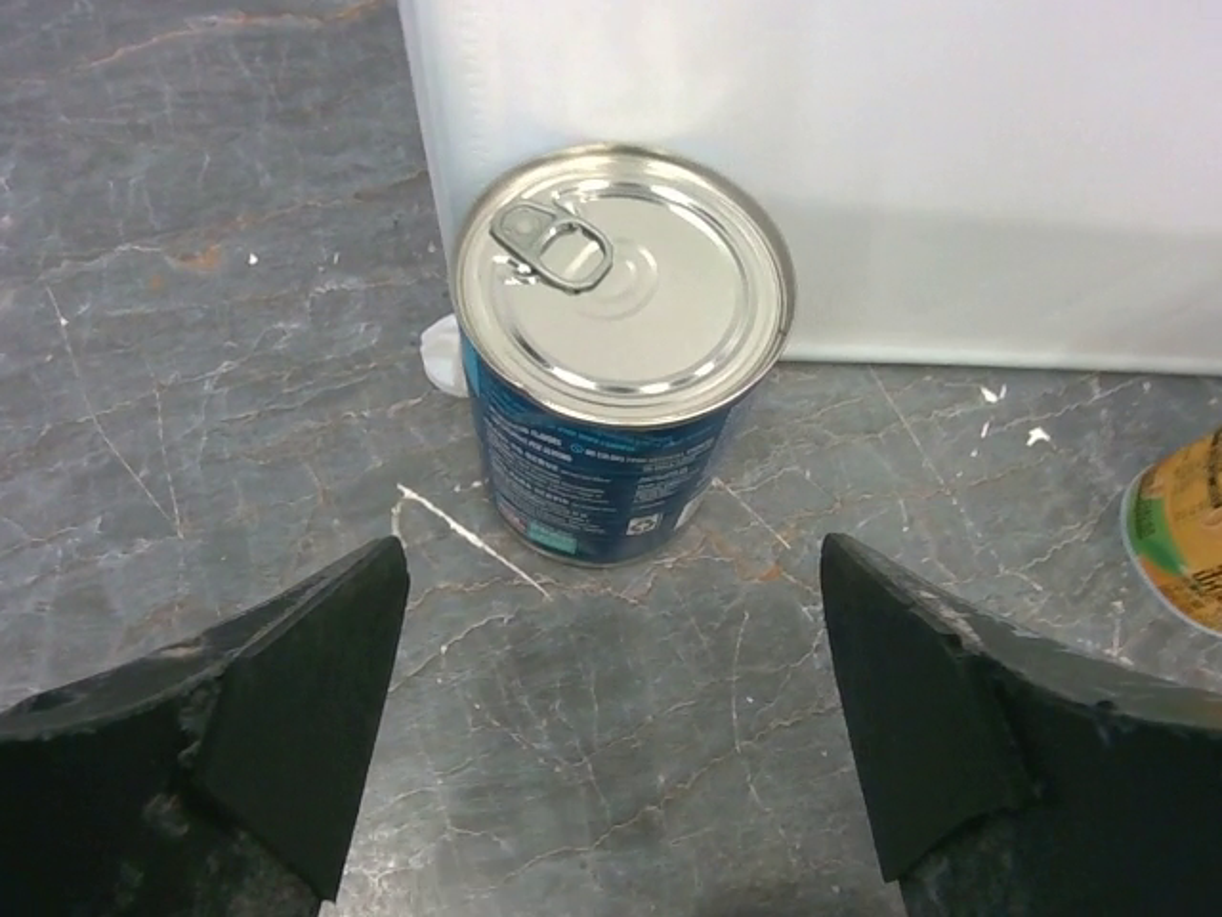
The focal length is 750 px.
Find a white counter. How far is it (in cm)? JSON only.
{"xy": [860, 170], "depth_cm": 20.9}
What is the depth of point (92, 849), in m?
0.06
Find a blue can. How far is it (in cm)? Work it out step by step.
Location: (619, 363)
Edge pixels: (455, 264), (727, 419)
Size in pixels = √((727 − 455)² + (419 − 264)²) = 313 px
Actual size ≈ 7.5 cm
Distance = focal length × actual size ÷ size in pixels = 750 × 7.5 ÷ 313 = 18.0 cm
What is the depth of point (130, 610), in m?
0.24
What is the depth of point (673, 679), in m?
0.25
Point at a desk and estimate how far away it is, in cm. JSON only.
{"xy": [231, 249], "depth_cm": 30.5}
